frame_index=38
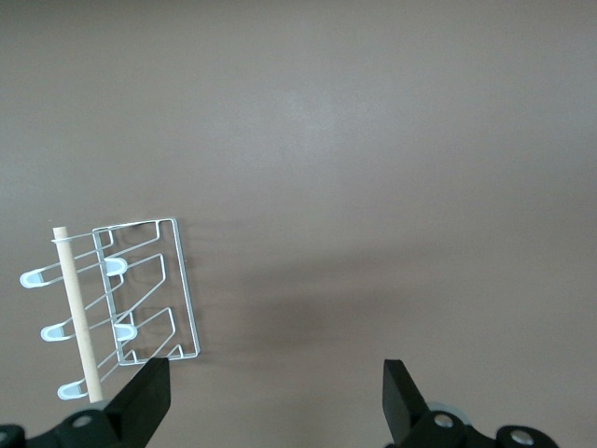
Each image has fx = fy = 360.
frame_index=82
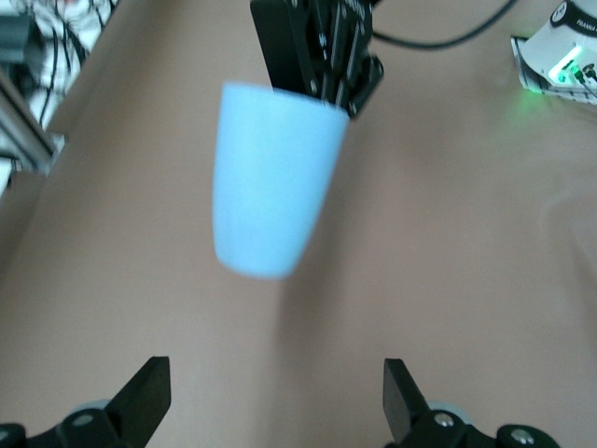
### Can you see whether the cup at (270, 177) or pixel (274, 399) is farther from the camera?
pixel (274, 399)

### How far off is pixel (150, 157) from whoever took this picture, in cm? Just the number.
60.9

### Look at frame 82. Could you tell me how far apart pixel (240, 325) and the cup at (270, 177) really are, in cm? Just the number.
35.2

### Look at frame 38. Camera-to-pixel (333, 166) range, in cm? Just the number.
54.0

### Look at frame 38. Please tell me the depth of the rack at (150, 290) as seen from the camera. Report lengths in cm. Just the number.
57.4

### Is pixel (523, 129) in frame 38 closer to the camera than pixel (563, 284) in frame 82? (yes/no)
Yes.

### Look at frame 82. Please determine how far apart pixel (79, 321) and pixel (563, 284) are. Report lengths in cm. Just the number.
75.8

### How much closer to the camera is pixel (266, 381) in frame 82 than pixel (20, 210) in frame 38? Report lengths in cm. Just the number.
8.6

